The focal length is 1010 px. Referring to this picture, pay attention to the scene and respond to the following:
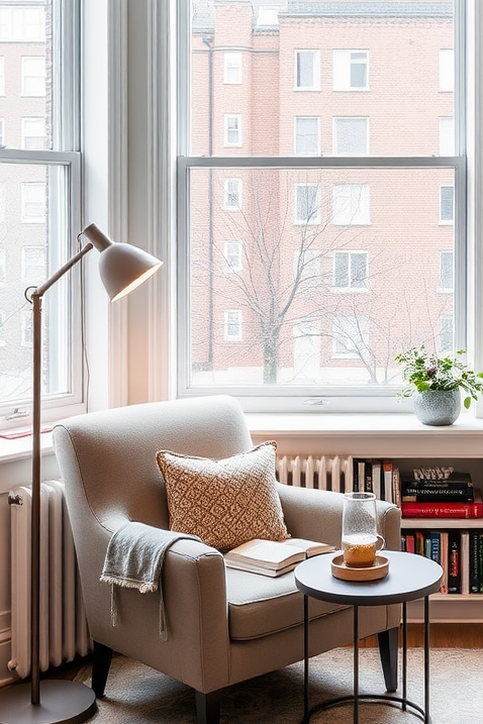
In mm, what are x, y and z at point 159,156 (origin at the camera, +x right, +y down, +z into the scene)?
(-325, -817, 3995)

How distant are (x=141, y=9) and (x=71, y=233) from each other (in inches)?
36.3

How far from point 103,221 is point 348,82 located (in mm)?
1129

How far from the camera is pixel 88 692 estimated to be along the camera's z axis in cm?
338

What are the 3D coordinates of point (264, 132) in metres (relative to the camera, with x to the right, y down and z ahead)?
(0.09, -0.93, 4.06)

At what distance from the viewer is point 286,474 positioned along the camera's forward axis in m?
3.81

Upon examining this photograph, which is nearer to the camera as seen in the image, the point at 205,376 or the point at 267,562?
the point at 267,562

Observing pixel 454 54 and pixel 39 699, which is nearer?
pixel 39 699

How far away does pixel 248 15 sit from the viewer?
4.03 metres

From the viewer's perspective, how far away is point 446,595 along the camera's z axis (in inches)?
152

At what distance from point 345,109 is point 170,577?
2.05 meters

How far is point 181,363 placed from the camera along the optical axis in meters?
4.17

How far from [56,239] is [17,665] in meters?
1.53

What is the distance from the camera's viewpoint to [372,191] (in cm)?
405

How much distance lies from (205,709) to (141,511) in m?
0.68

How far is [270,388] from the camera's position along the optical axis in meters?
4.13

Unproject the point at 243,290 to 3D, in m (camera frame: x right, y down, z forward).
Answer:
(0.01, -0.29, 4.12)

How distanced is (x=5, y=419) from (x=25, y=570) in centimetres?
58

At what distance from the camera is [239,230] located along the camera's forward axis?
4107mm

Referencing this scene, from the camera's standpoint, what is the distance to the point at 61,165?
393cm

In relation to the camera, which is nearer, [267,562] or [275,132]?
[267,562]
